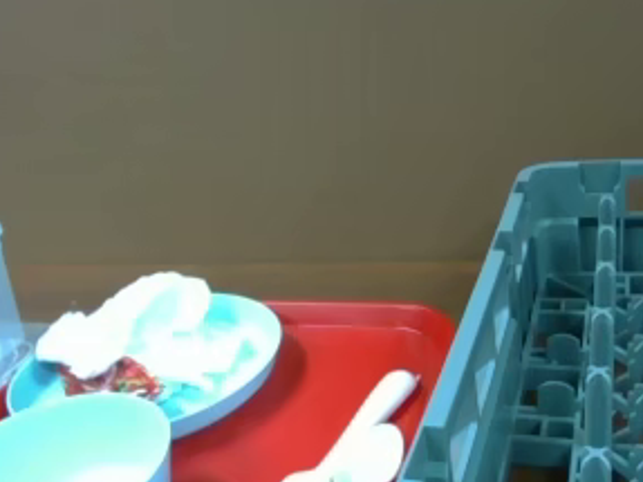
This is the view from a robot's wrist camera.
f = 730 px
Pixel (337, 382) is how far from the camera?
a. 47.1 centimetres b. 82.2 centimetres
a

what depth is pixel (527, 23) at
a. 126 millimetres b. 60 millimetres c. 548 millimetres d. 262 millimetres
c

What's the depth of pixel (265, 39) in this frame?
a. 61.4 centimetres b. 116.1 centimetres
a

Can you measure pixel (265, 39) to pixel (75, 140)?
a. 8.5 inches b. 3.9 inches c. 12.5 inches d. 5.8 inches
a

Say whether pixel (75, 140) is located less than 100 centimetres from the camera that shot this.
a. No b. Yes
b

